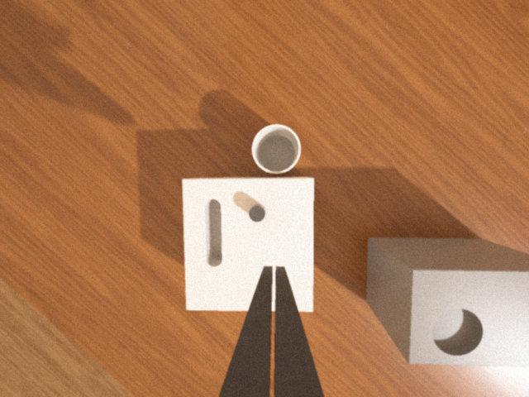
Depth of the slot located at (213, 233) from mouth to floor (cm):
1.5 cm
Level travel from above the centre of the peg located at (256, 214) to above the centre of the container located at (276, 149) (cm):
4.0 cm
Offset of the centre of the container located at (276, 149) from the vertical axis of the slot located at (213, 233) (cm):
6.5 cm
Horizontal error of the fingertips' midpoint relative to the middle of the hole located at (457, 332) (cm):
10.5 cm
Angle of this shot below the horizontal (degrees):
85°
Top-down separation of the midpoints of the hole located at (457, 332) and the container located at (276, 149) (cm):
13.7 cm
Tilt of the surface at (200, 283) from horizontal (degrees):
0°
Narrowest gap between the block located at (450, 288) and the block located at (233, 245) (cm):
4.8 cm
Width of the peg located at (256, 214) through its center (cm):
1.0 cm
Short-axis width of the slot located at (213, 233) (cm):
1.0 cm
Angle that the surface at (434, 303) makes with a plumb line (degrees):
90°
